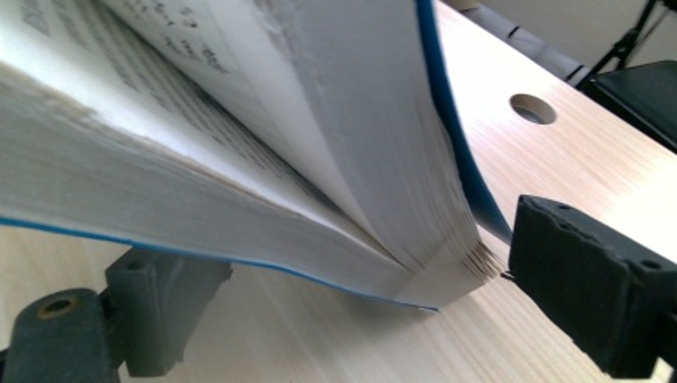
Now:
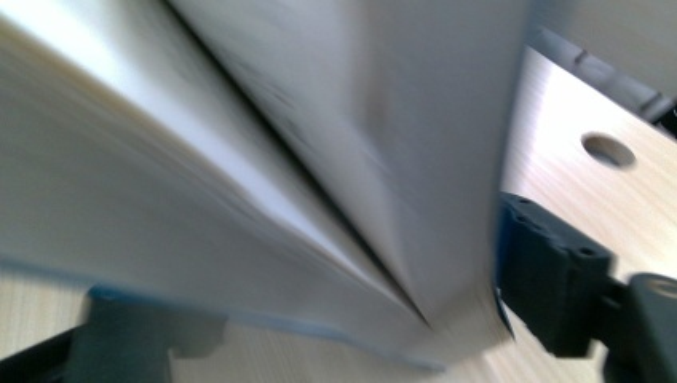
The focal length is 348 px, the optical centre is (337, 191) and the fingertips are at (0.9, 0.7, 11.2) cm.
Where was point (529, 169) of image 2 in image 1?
[467, 133]
